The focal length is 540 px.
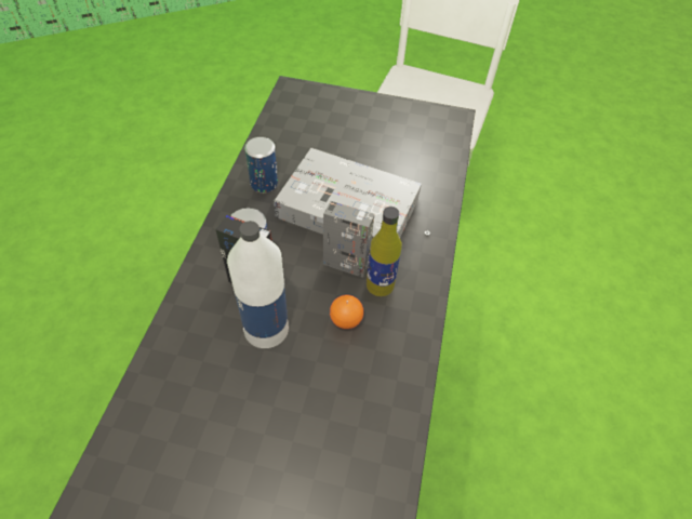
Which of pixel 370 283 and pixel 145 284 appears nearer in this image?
pixel 370 283

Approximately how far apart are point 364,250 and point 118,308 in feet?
4.469

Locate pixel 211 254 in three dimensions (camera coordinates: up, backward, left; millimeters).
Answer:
(11, -1188, 294)

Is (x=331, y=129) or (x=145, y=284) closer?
(x=331, y=129)

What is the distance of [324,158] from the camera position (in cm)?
130.1

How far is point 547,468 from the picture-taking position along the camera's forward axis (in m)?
1.778

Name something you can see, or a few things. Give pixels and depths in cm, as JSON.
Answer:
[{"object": "can", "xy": [262, 164], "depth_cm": 122.5}, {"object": "bottle", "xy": [258, 287], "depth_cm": 88.8}, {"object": "box", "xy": [343, 187], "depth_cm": 124.6}]

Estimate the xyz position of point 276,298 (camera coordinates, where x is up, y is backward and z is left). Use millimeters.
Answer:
(-68, -942, 121)

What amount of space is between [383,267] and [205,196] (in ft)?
5.196

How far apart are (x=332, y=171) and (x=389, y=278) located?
0.330 m

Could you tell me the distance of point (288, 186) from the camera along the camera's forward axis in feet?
4.074

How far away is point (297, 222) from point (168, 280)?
1.119m

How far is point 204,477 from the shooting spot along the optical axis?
911 mm

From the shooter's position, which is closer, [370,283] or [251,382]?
[251,382]

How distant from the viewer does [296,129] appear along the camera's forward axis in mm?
1444

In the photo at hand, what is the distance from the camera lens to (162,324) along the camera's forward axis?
1081mm

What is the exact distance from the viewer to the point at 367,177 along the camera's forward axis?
1.267 meters

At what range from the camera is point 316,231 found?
123.6 centimetres
